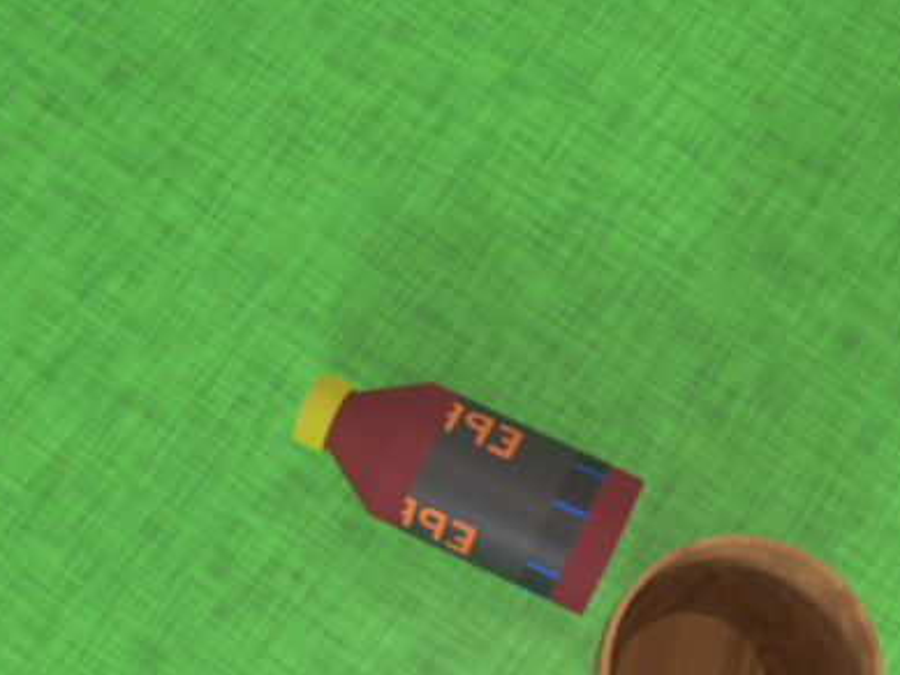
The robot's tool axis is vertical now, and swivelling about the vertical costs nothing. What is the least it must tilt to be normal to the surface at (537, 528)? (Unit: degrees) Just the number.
19
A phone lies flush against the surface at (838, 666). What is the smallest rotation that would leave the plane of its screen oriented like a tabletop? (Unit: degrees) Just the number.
87
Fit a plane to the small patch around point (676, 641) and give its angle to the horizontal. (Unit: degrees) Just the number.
0
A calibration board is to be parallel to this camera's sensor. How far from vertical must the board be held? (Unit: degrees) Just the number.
74
